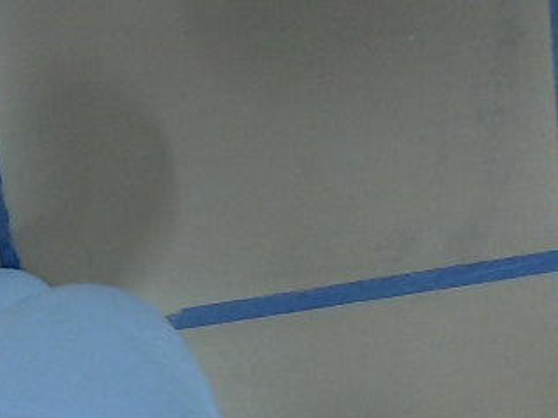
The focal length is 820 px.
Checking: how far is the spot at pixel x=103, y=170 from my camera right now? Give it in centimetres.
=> roughly 34.1 centimetres
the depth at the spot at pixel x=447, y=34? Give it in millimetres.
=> roughly 342 millimetres
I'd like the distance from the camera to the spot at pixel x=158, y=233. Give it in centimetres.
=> roughly 35.0 centimetres
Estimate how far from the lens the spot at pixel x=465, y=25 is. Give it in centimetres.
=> roughly 34.2 centimetres
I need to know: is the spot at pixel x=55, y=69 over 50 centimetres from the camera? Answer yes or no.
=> no
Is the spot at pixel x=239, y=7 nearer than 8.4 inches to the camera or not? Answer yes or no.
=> no
